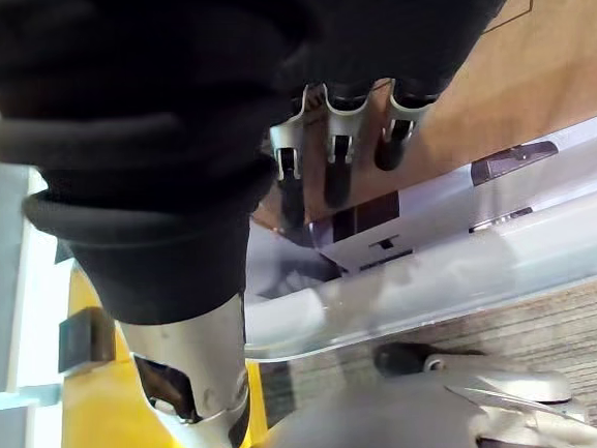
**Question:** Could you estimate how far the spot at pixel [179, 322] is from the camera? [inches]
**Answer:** ~2.7in

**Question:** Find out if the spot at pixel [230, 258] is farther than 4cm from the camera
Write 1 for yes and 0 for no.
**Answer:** 1

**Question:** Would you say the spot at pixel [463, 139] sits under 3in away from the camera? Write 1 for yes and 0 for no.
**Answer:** 0

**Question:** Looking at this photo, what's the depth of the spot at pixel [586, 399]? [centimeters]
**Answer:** ~44.8cm

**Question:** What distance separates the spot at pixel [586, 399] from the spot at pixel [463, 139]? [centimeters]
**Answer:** ~53.8cm

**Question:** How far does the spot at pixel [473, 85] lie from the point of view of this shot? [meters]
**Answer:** ~0.144m

